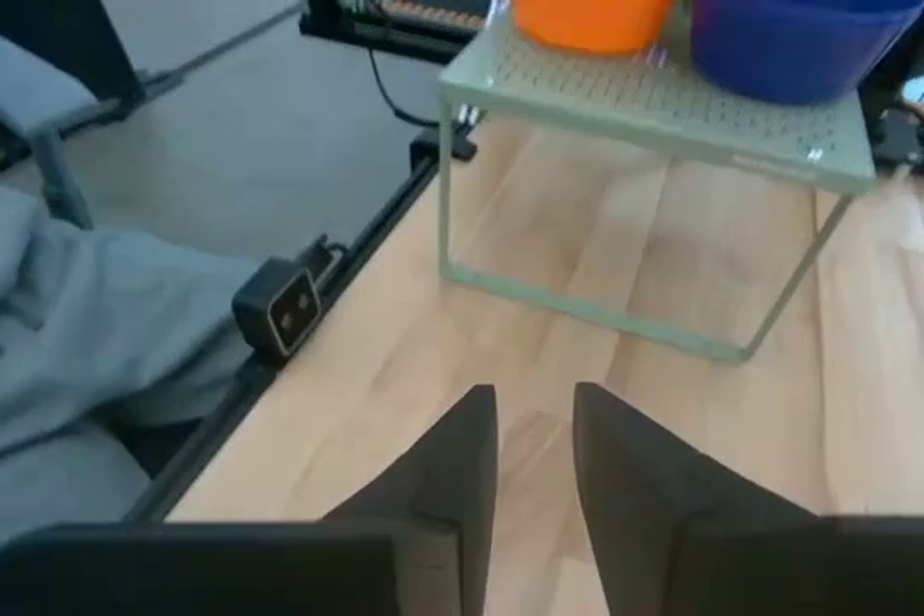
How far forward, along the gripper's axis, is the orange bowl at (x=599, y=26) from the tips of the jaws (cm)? 25.5 cm
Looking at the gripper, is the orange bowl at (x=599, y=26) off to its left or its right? right
